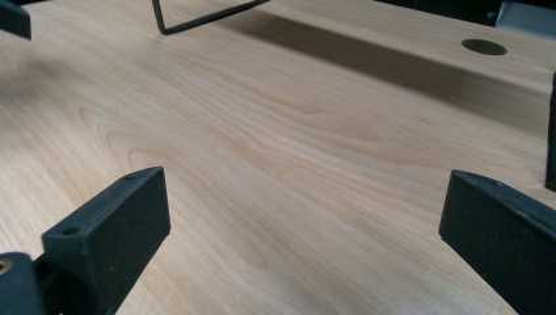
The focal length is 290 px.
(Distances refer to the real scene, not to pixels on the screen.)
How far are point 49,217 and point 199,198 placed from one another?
75mm

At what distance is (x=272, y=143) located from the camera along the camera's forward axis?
0.593ft

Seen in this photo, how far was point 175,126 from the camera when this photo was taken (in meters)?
0.19

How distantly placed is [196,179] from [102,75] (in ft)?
0.54

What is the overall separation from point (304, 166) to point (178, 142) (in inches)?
3.20

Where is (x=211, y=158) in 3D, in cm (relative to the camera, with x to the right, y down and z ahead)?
(-3.9, 0.1, 17.1)

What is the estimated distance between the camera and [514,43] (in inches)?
12.30

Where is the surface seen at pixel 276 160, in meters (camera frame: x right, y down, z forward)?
(-0.001, 0.002, 0.170)

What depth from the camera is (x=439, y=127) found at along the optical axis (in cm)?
19.7

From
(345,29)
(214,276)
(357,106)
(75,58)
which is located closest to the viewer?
(214,276)

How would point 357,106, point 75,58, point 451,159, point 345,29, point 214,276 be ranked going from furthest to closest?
1. point 345,29
2. point 75,58
3. point 357,106
4. point 451,159
5. point 214,276

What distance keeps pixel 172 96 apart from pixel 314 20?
220 mm

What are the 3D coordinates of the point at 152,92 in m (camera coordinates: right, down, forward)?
(-0.100, -0.052, 0.227)

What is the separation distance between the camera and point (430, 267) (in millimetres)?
124

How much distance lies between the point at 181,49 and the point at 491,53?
1.045 feet

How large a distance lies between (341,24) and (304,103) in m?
0.18

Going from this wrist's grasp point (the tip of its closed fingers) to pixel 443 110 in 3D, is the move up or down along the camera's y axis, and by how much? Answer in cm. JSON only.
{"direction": "up", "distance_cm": 4.1}

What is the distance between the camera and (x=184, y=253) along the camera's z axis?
12.6 centimetres

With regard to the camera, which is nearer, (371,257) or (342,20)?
(371,257)

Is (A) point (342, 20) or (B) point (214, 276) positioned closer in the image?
(B) point (214, 276)

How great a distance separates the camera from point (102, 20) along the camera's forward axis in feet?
1.14

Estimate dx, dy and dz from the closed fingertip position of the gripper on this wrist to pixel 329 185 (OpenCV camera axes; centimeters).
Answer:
(2.0, 0.9, 4.4)

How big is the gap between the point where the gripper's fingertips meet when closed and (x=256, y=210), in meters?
0.04

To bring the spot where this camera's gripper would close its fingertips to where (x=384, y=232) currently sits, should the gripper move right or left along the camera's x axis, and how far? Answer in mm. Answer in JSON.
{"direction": "right", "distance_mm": 42}

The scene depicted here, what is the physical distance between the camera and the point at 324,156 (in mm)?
173

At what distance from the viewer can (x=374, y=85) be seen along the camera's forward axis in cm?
23.6

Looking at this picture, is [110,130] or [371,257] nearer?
[371,257]
